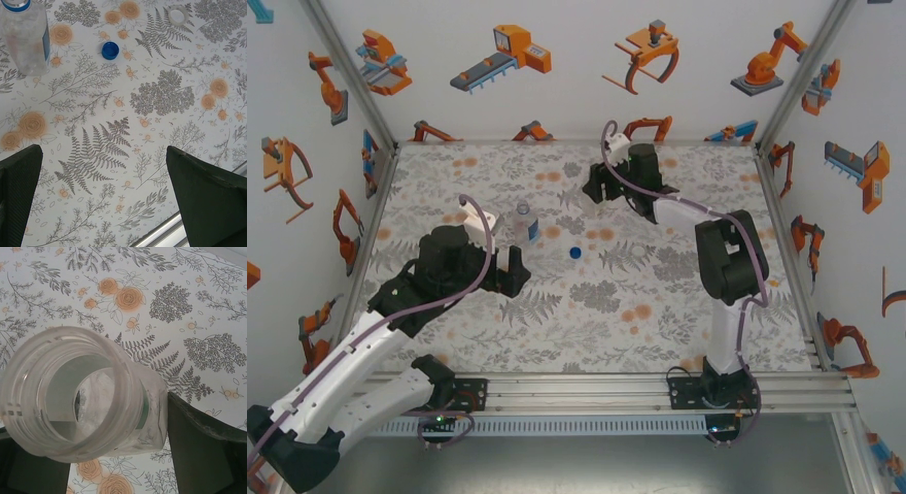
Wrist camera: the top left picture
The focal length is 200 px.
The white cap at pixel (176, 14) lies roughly 39.1cm from the fingertips.
